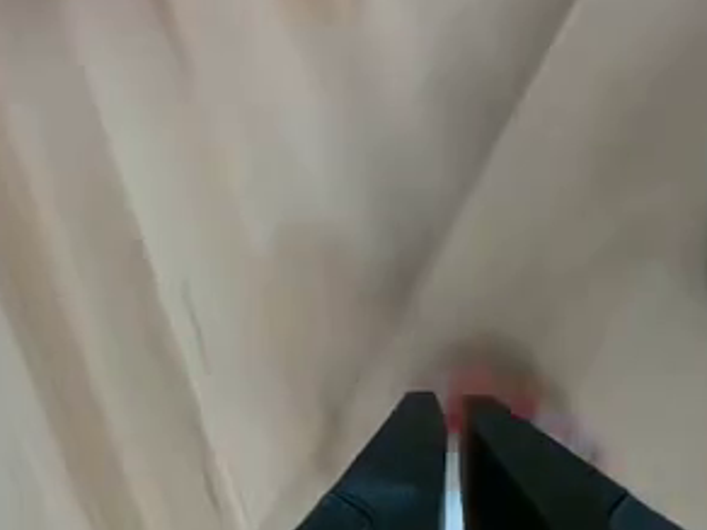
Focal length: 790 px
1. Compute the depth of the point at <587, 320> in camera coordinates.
291 mm
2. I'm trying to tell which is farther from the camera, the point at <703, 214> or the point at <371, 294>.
the point at <371, 294>
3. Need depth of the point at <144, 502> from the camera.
368 mm
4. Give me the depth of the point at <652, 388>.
289 mm
